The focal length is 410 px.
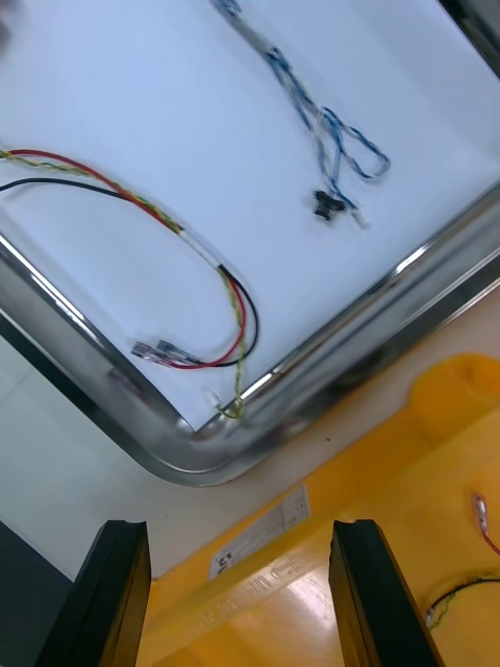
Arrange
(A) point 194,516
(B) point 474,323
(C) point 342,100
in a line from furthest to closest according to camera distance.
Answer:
1. (A) point 194,516
2. (B) point 474,323
3. (C) point 342,100

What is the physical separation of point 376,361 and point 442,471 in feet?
0.17

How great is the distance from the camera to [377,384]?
212 mm

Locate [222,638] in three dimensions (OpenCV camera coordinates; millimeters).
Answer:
(-13, 212, 282)

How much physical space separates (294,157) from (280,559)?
0.17m

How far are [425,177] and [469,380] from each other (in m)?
0.09

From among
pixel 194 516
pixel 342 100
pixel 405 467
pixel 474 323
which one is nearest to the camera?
pixel 405 467

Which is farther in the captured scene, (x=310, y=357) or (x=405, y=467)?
(x=310, y=357)

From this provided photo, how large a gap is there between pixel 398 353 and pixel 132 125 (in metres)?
0.16

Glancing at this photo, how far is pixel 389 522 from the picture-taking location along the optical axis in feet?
0.78

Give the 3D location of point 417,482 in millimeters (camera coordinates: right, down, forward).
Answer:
(65, 55, 151)

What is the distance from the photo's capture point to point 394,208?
185mm

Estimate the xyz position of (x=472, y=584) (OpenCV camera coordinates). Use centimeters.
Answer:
(13.6, 14.8, 23.9)

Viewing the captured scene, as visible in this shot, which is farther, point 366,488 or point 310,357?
point 310,357

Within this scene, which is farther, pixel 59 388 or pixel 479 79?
pixel 59 388

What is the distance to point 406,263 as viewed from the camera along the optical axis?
0.625 feet

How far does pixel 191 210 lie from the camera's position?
7.69 inches

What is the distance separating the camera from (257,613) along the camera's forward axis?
0.27 m

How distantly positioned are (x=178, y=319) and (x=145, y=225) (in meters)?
0.05

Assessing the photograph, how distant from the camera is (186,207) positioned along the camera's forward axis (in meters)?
0.20

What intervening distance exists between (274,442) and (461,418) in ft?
0.27

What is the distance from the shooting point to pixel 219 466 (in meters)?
0.20

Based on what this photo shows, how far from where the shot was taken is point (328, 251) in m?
0.19
